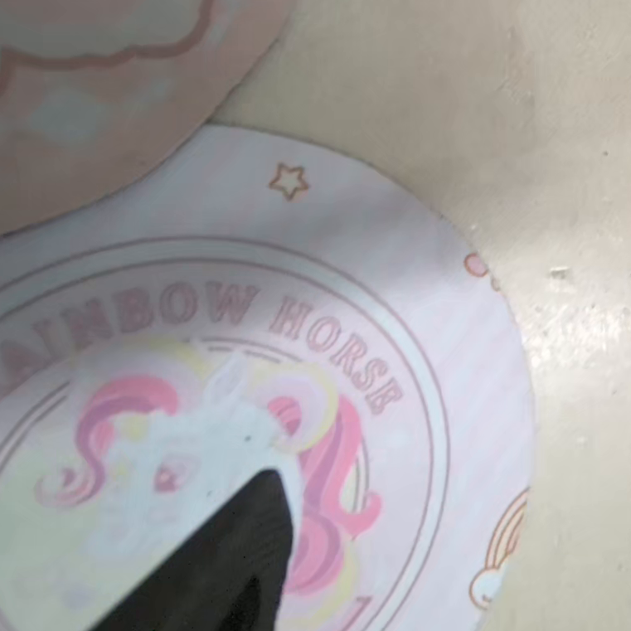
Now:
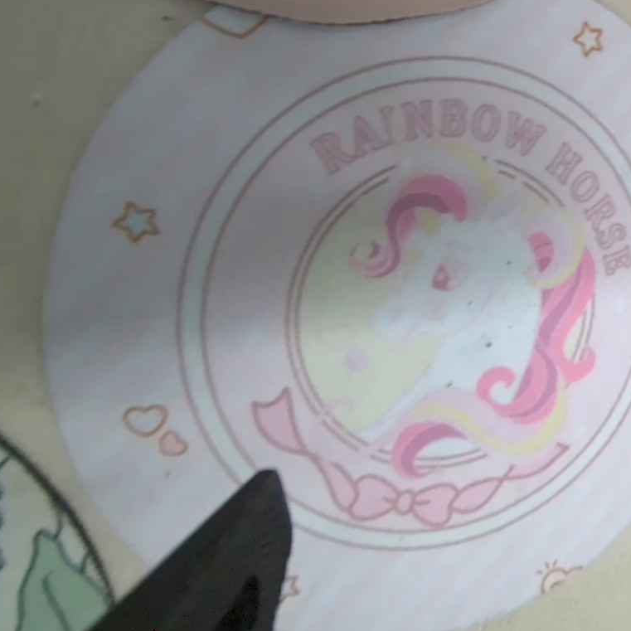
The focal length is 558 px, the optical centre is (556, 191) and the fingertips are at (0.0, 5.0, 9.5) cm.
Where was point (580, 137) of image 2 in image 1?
[303, 285]
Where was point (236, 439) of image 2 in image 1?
out of view
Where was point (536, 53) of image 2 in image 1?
[225, 213]
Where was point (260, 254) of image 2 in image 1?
out of view
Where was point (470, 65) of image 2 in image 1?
[141, 248]
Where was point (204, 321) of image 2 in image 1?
out of view
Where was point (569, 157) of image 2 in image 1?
[295, 310]
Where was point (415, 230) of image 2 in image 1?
[116, 440]
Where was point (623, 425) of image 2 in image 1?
[432, 555]
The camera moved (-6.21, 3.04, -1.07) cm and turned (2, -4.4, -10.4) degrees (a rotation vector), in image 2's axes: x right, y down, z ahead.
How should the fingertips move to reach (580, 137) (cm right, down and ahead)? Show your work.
In image 1: (303, 285)
Lens distortion: small
Corrected for the turn = (303, 285) rotated by (-2, 4.4, 10.4) degrees = (338, 259)
Disparity in x = 338 - 580 = -242 px
Pixels from centre = 338 - 556 = -218 px
Depth = (focal length * move right - pixels from centre * move ahead) / disparity = (558 * (-6.21) - (-218) * (-1.07)) / (-242) = (-3465.18 - 233.26) / (-242) = -3698.44 / (-242) = 15.3 cm
Right of the camera = (x - centre x) * depth / focal length = (580 - 556) * 15.3 / 558 = 0.7 cm
Down from the camera = (y - centre y) * depth / focal length = (137 - 191) * 15.3 / 558 = -1.5 cm
Offset = (right, down, depth) - fingertips = (0.7, -1.5, 15.3) - (0.0, 5.0, 9.5) = (0.7, -6.5, 5.8) cm
Would the fingertips close on that exact spot? no
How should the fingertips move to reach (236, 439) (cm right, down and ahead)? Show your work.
In image 1: out of view, so can't triangulate
Depth ≈ 13.7 cm
Right of the camera ≈ -7.9 cm
Down from the camera ≈ 5.7 cm
Offset = (right, down, depth) - fingertips = (-7.9, 5.7, 13.7) - (0.0, 5.0, 9.5) = (-7.9, 0.7, 4.2) cm
Would the fingertips close on that exact spot? no
